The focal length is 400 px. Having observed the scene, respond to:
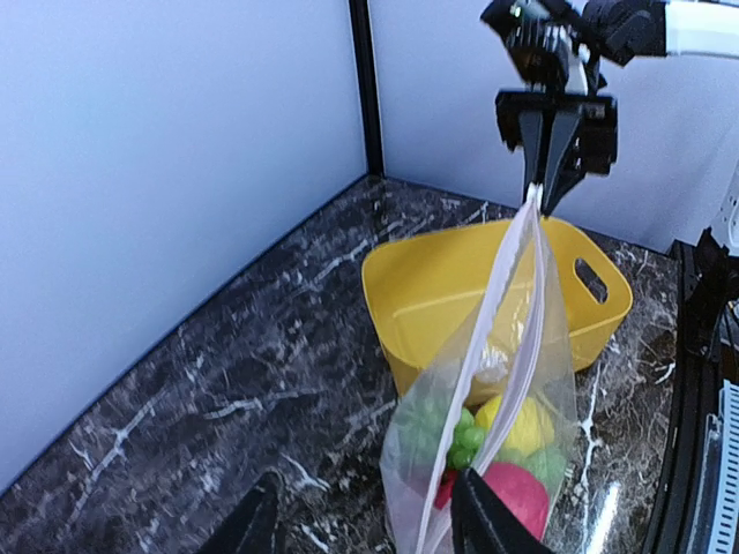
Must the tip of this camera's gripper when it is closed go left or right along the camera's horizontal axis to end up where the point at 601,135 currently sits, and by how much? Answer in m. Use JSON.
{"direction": "right", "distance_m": 0.187}

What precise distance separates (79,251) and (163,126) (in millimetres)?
217

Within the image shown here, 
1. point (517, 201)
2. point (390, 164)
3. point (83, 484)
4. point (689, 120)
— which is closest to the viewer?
point (83, 484)

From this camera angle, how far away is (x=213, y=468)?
41.5cm

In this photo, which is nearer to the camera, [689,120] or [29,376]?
[29,376]

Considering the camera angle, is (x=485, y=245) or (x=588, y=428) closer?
(x=588, y=428)

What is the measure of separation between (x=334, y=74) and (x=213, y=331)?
1.879ft

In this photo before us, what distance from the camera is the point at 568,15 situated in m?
0.26

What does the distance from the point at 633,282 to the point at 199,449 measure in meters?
0.70

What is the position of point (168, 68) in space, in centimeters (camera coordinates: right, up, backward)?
(-28.0, 30.6, -47.5)

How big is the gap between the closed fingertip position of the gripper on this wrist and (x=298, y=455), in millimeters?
371

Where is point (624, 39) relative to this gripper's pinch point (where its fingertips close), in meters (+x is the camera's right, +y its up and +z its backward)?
(0.225, 0.260, -0.153)

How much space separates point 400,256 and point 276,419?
0.26 meters

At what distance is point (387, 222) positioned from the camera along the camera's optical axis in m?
0.76

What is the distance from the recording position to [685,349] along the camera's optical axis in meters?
0.44

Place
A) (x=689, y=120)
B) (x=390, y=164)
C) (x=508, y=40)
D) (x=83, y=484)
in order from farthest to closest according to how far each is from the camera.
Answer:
(x=390, y=164)
(x=689, y=120)
(x=83, y=484)
(x=508, y=40)

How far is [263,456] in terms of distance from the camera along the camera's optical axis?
0.42 metres

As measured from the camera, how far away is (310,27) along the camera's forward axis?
2.180ft

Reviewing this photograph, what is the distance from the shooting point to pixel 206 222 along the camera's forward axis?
2.050ft

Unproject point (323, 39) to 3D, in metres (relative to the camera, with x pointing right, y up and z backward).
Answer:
(-0.074, 0.486, -0.704)

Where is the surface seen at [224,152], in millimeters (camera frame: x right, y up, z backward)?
(-226, 210, -613)

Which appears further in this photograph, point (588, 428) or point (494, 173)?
point (494, 173)

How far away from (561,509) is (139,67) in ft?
2.48

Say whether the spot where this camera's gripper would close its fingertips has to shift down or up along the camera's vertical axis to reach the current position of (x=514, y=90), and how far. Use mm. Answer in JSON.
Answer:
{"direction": "up", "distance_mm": 206}

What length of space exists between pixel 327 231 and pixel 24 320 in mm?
552

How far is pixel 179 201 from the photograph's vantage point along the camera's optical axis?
570 mm

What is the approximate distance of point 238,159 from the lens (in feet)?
2.10
